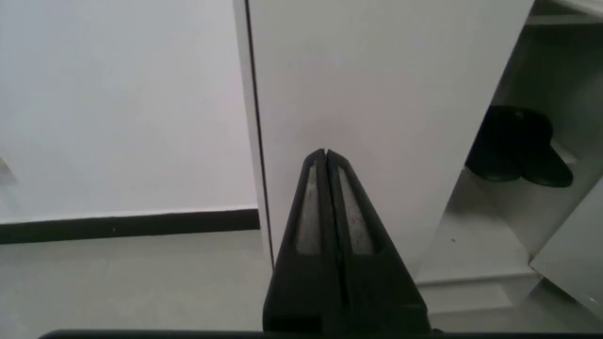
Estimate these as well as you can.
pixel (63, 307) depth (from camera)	689 mm
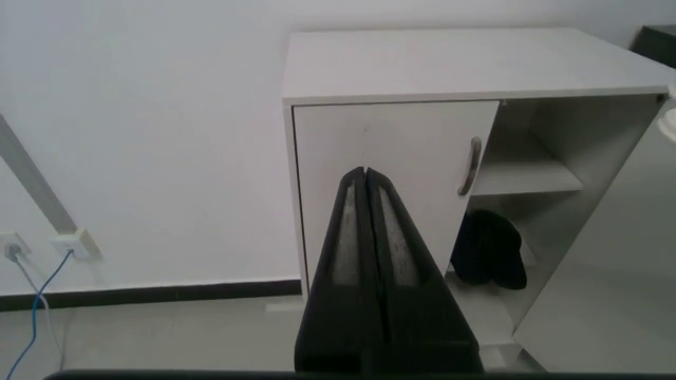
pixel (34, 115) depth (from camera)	686 mm
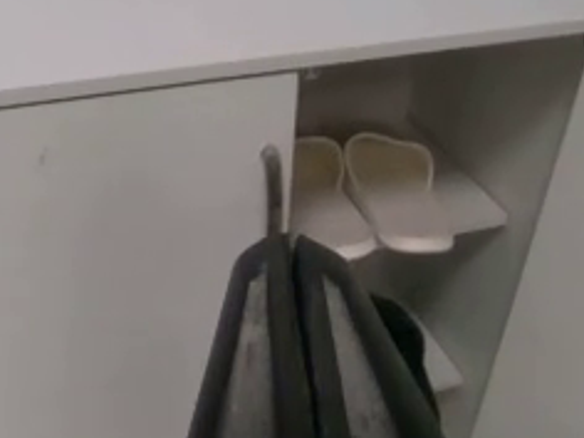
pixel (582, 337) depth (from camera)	754 mm
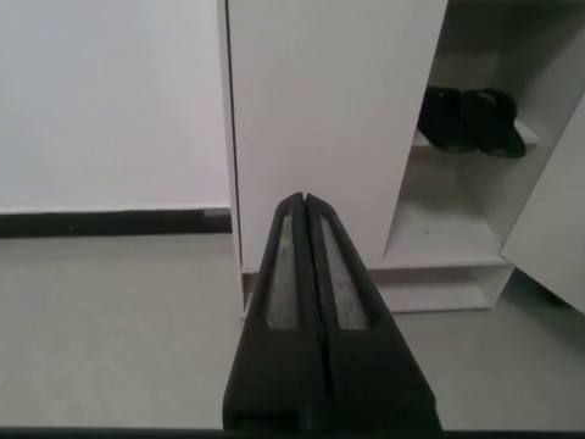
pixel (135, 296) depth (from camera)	840 mm
